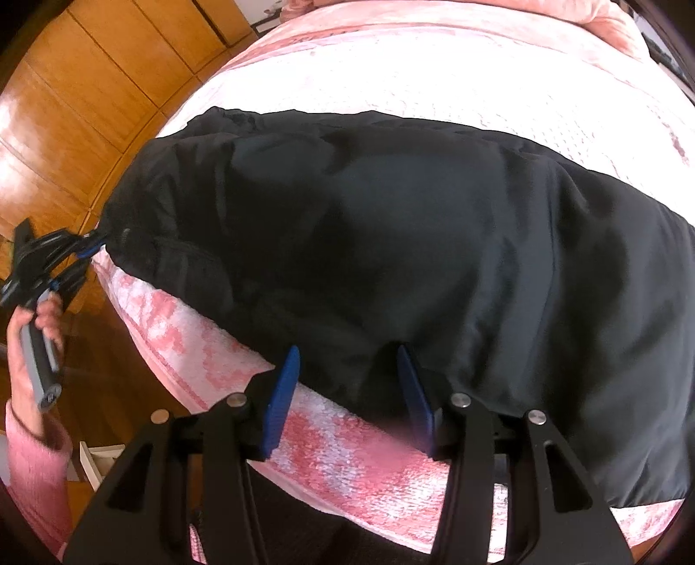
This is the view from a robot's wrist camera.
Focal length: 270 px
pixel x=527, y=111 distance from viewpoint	171 mm
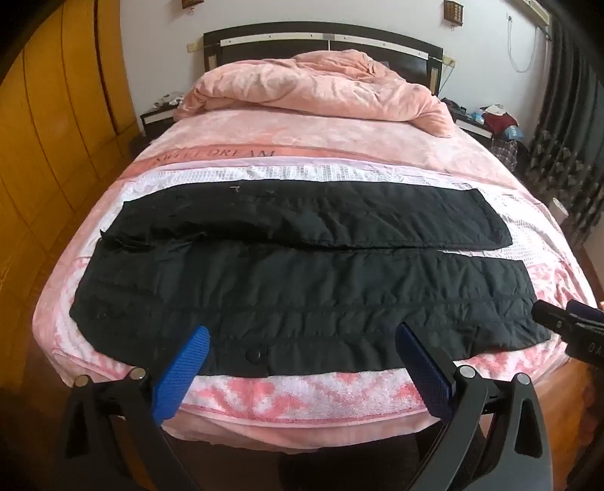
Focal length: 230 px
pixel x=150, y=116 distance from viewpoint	1280 mm
